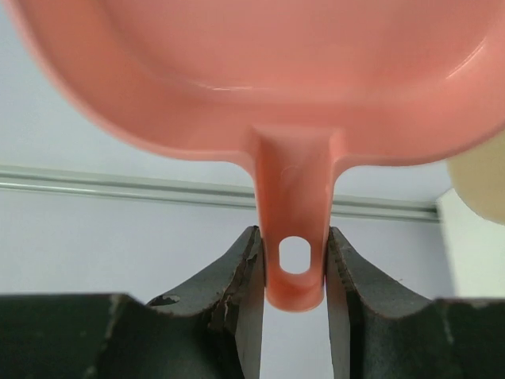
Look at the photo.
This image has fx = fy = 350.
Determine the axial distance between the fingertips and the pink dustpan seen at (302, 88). About 2.5 centimeters, forward only.
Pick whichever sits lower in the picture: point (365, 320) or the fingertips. Point (365, 320) is lower in the picture.
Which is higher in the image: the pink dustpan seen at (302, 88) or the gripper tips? In the image, the pink dustpan seen at (302, 88) appears higher than the gripper tips.
